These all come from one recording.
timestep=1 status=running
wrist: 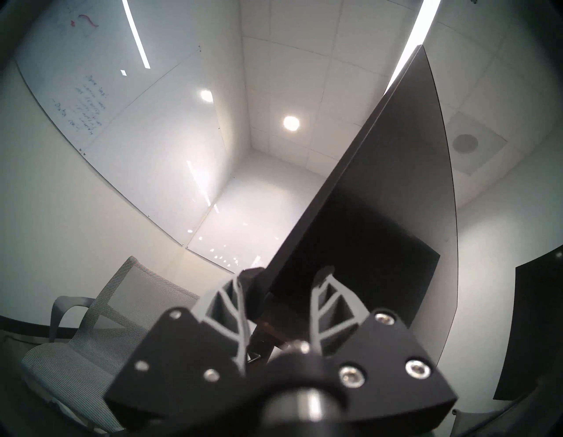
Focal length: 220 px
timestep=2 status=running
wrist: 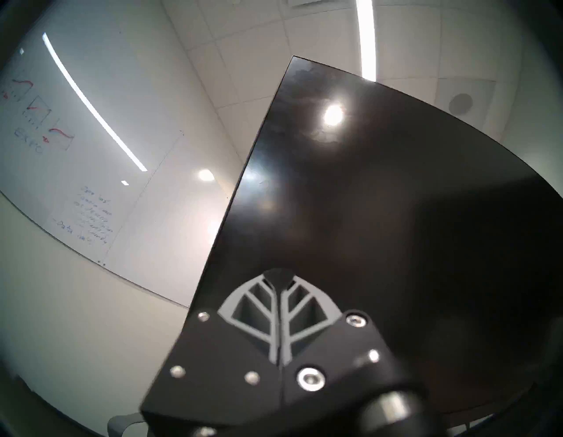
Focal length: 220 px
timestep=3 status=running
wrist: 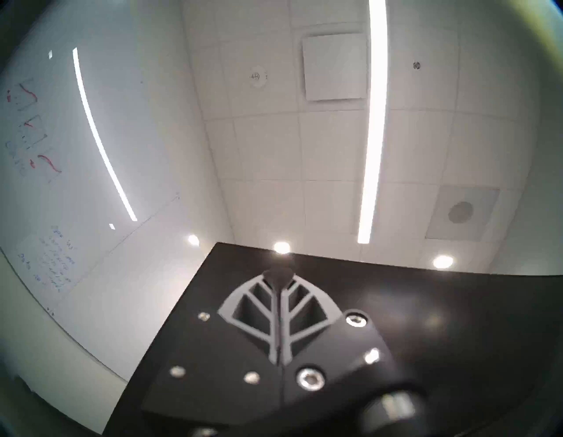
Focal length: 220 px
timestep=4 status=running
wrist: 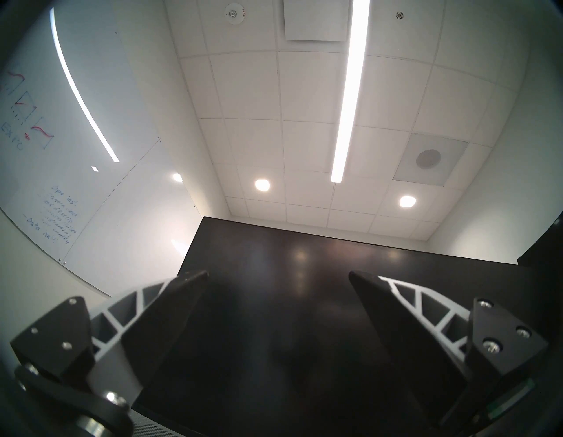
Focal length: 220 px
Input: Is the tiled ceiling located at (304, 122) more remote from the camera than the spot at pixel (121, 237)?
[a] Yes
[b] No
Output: [a]
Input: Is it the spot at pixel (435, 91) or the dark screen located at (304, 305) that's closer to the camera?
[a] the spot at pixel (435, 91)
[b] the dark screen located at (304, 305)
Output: [b]
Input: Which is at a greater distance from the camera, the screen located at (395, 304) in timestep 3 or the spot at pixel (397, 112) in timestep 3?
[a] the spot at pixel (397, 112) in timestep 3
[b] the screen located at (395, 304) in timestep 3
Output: [a]
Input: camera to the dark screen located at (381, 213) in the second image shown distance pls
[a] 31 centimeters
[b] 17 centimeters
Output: [b]
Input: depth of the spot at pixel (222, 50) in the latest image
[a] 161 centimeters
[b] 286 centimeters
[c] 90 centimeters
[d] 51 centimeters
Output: [a]
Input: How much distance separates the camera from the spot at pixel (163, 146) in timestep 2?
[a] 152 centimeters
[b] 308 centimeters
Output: [a]
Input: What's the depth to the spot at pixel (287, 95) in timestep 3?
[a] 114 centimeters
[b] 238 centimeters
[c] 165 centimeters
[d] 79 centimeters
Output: [c]
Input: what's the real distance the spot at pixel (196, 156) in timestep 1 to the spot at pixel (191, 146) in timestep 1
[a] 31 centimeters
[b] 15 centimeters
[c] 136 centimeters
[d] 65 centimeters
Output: [b]
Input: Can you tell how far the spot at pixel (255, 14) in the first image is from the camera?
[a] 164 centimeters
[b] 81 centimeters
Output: [a]
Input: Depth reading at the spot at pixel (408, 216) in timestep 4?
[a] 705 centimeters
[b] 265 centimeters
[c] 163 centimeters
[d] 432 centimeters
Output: [b]
